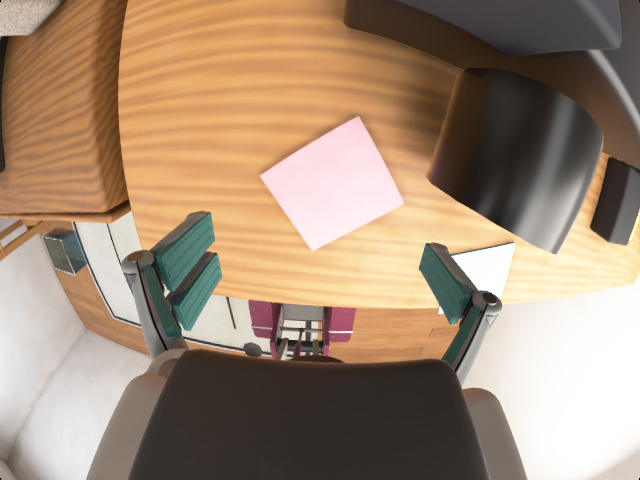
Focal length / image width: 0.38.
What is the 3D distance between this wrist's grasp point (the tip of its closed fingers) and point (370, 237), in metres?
0.09

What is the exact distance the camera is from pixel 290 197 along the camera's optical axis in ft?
0.63

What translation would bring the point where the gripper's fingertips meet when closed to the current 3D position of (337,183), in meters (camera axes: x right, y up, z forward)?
(0.014, 0.051, 0.051)

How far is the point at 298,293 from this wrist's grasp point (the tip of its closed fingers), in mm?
121

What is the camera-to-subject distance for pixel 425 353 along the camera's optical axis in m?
1.90

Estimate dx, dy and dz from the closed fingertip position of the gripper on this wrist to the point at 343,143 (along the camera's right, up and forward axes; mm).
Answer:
(18, 79, 36)

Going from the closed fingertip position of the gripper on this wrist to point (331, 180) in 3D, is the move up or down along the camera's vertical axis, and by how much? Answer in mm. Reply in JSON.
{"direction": "up", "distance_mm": 53}

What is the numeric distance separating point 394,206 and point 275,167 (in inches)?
3.97

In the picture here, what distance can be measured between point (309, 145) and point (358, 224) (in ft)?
0.25

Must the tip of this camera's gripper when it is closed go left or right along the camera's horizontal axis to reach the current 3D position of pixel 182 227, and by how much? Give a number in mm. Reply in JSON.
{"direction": "left", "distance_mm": 65}

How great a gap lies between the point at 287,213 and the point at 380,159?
0.09 meters

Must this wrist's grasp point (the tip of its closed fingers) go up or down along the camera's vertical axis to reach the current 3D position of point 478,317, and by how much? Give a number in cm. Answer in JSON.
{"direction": "down", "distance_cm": 2.3}

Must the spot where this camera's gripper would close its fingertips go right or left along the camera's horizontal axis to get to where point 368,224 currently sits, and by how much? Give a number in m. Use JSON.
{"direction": "right", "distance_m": 0.042}

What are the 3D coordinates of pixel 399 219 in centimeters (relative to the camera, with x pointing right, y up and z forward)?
(6.9, 1.8, 20.0)

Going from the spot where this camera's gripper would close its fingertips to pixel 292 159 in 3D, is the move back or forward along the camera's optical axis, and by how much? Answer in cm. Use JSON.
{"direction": "forward", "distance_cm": 4.4}

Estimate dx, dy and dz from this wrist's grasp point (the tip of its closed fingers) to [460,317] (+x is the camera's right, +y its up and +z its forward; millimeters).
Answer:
(68, -31, -35)

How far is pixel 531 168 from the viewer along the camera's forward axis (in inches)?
2.68

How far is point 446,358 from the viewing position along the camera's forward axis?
6.0cm

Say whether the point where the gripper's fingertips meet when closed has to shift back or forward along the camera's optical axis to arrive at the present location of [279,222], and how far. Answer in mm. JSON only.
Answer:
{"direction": "forward", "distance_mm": 73}

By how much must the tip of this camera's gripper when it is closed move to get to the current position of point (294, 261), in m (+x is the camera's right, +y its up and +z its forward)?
(-0.024, -0.014, 0.091)
